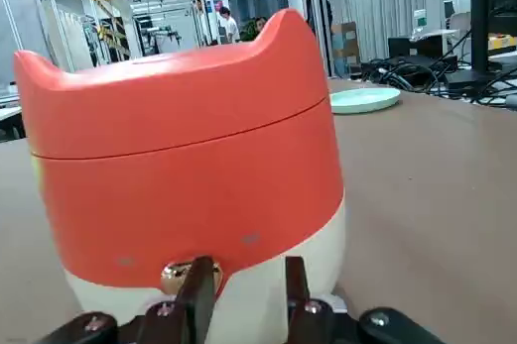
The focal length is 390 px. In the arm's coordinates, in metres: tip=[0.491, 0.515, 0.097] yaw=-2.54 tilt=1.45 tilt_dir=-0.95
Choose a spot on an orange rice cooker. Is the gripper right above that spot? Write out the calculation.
Orange rice cooker: at (192, 211)
Spot straight below the gripper: below the picture
Error right in the picture ≈ -0.024 m
Error up in the picture ≈ 0.016 m
Picture right, in the arm's axes = (cos(yaw), sin(yaw)) = (cos(-2.54), sin(-2.54)) = (-0.824, -0.566)
Picture up, in the arm's axes = (-sin(yaw), cos(yaw)) = (0.566, -0.824)
Move = error right * picture right + error up * picture up = -0.024 * (-0.824, -0.566) + 0.016 * (0.566, -0.824) = (0.029, 0.000) m
Goal = tip + move = (0.491, 0.515) + (0.029, 0.000) = (0.520, 0.515) m
Length of the move = sqrt(0.029^2 + 0.000^2) = 0.029 m
Lined up (within 0.02 m)? 0.029 >= 0.02, so no
